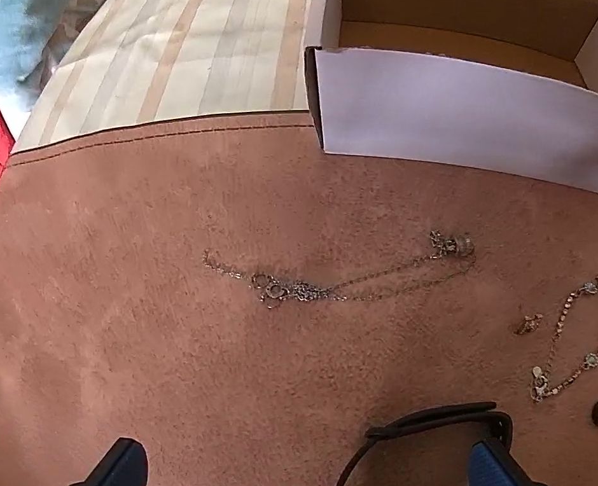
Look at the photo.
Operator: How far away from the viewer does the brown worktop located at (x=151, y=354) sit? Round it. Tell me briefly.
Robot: Close to 6 in.
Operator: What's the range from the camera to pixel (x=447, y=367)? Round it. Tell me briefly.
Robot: Around 6 in.
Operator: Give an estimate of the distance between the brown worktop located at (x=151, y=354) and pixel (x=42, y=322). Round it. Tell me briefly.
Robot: About 3 in.
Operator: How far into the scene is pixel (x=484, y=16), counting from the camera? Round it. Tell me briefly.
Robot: Roughly 8 in.
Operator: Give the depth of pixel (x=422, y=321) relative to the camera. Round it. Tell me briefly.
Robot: 6 in or so.
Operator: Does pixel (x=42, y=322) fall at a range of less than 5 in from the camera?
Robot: no
